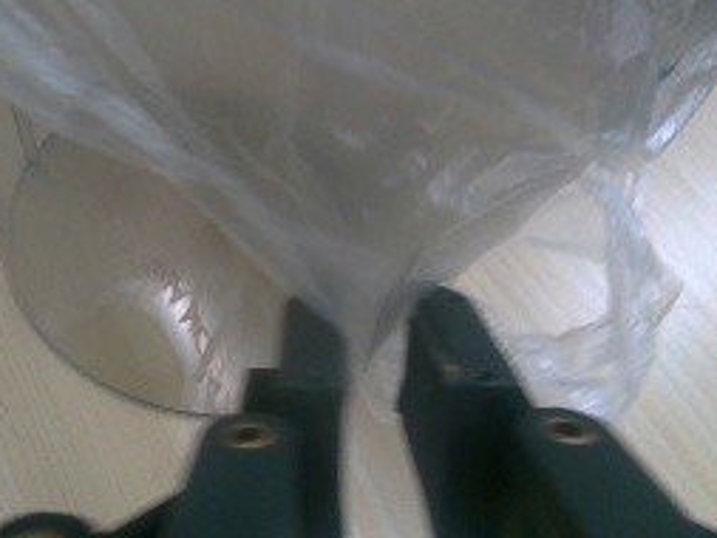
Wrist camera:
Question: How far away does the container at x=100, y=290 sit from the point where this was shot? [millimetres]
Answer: 164 millimetres

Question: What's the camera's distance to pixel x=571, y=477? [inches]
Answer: 2.5 inches

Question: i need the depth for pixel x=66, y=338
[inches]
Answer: 6.7 inches

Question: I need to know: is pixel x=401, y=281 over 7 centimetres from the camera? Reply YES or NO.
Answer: YES

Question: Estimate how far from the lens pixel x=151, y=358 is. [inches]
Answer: 6.5 inches

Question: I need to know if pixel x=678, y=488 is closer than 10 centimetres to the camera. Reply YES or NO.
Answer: NO

